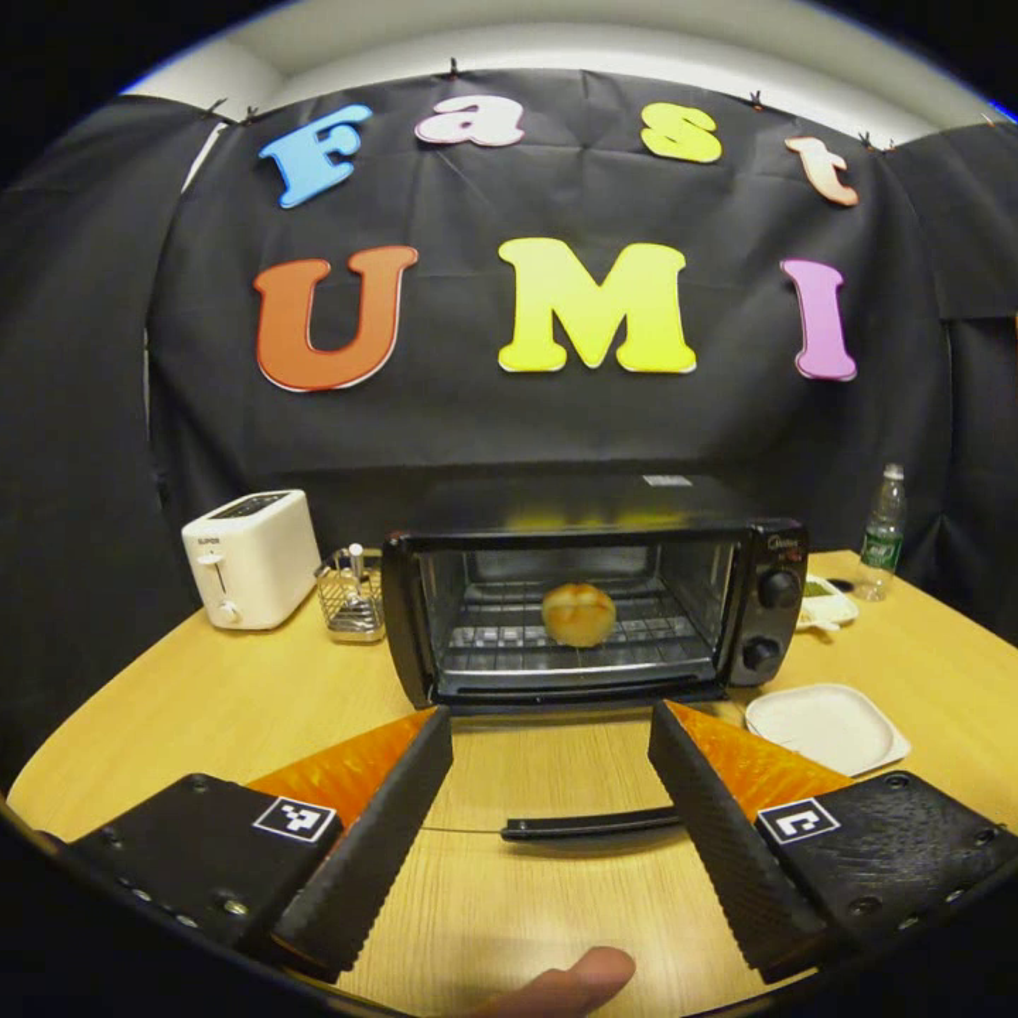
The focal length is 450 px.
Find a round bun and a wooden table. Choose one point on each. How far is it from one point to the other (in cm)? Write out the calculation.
Round bun: at (581, 615), depth ≈ 37.3 cm
Wooden table: at (228, 707), depth ≈ 30.8 cm
Difference across the image ≈ 35.4 cm
Depth difference = 37.3 - 30.8 = 6.5 cm
Distance = sqrt(difference across the image^2 + depth difference^2) = sqrt(35.4^2 + 6.5^2) = 36.0 cm
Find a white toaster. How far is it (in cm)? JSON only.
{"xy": [248, 554], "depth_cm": 42.6}
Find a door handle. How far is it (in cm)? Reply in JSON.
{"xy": [587, 825], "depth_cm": 21.8}
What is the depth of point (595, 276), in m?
0.661
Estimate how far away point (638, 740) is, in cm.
31.7
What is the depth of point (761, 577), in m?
0.316
